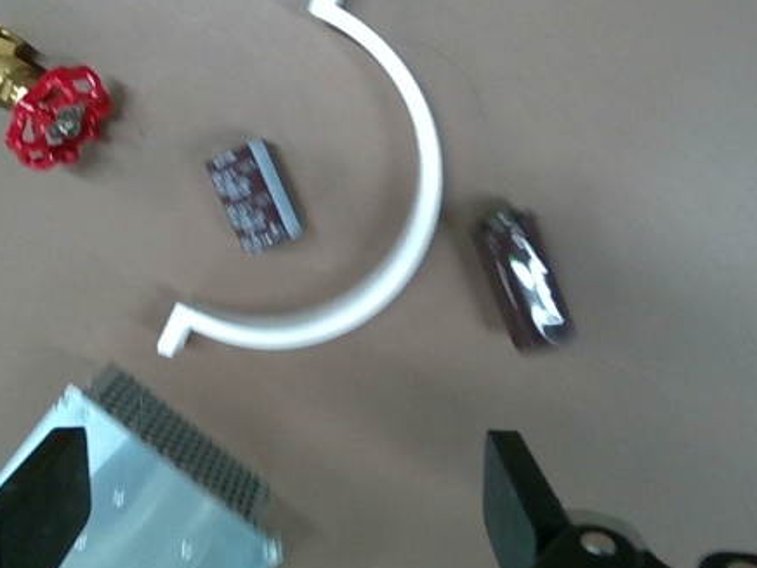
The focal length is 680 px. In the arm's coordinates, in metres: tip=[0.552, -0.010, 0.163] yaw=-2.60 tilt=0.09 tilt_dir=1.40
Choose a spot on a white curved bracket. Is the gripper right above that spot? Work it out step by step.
White curved bracket: pixel (316, 325)
Going straight down, the gripper lands at: (328, 283)
Offset right in the picture ≈ -0.005 m
Offset up in the picture ≈ -0.016 m
Picture right, in the arm's axes = (cos(yaw), sin(yaw)) = (cos(-2.60), sin(-2.60)) = (-0.857, -0.516)
Picture up, in the arm's axes = (-sin(yaw), cos(yaw)) = (0.516, -0.857)
Move = offset right * picture right + offset up * picture up = -0.005 * (-0.857, -0.516) + (-0.016) * (0.516, -0.857) = (-0.004, 0.016) m
Target = tip + move = (0.552, -0.010) + (-0.004, 0.016) = (0.548, 0.006) m
Length of the move = sqrt((-0.004)^2 + 0.016^2) = 0.016 m
Lined up (within 0.02 m)? 0.016 < 0.02, so yes
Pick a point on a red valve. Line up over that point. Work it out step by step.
Red valve: pixel (63, 110)
Going straight down, the gripper lands at: (328, 283)
Offset right in the picture ≈ -0.112 m
Offset up in the picture ≈ 0.087 m
Picture right, in the arm's axes = (cos(yaw), sin(yaw)) = (cos(-2.60), sin(-2.60)) = (-0.857, -0.516)
Picture up, in the arm's axes = (-sin(yaw), cos(yaw)) = (0.516, -0.857)
Move = offset right * picture right + offset up * picture up = -0.112 * (-0.857, -0.516) + 0.087 * (0.516, -0.857) = (0.141, -0.017) m
Target = tip + move = (0.552, -0.010) + (0.141, -0.017) = (0.693, -0.027) m
Length of the move = sqrt(0.141^2 + (-0.017)^2) = 0.142 m
Already lined up (within 0.02 m)? 0.142 >= 0.02, so no
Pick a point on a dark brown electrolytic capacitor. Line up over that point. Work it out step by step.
Dark brown electrolytic capacitor: pixel (509, 244)
Going straight down, the gripper lands at: (328, 283)
Offset right in the picture ≈ 0.083 m
Offset up in the picture ≈ 0.024 m
Picture right, in the arm's axes = (cos(yaw), sin(yaw)) = (cos(-2.60), sin(-2.60)) = (-0.857, -0.516)
Picture up, in the arm's axes = (-sin(yaw), cos(yaw)) = (0.516, -0.857)
Move = offset right * picture right + offset up * picture up = 0.083 * (-0.857, -0.516) + 0.024 * (0.516, -0.857) = (-0.059, -0.063) m
Target = tip + move = (0.552, -0.010) + (-0.059, -0.063) = (0.493, -0.073) m
Length of the move = sqrt((-0.059)^2 + (-0.063)^2) = 0.086 m
Already lined up (within 0.02 m)? 0.086 >= 0.02, so no
